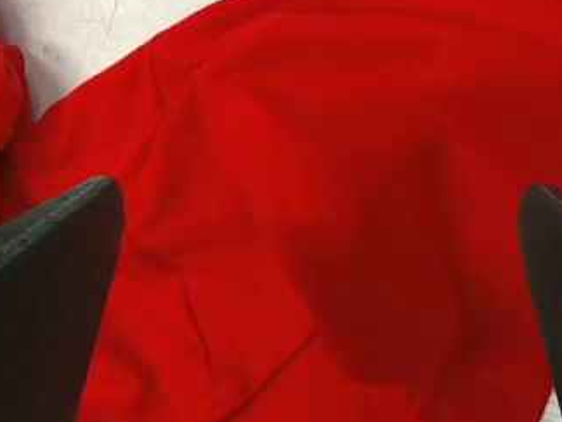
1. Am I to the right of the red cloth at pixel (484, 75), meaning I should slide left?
no
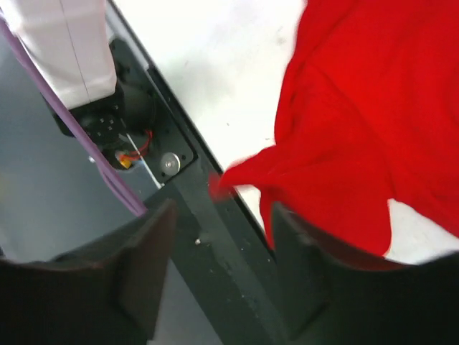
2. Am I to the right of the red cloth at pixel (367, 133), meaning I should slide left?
no
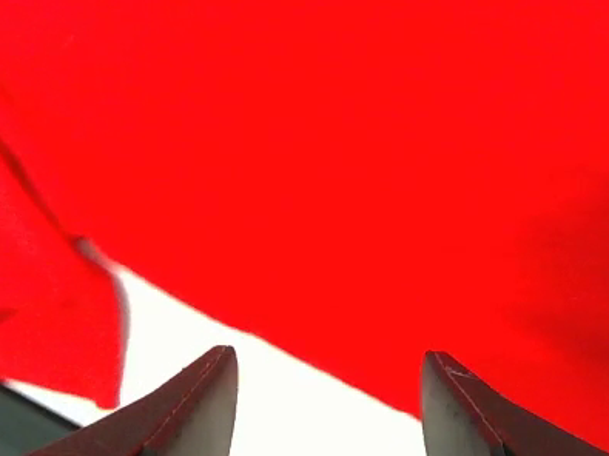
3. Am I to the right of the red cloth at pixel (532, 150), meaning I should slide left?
no
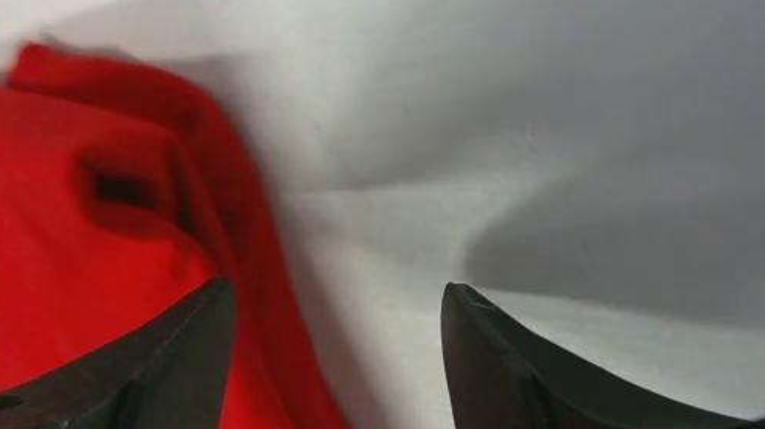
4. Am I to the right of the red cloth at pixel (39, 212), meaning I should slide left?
yes
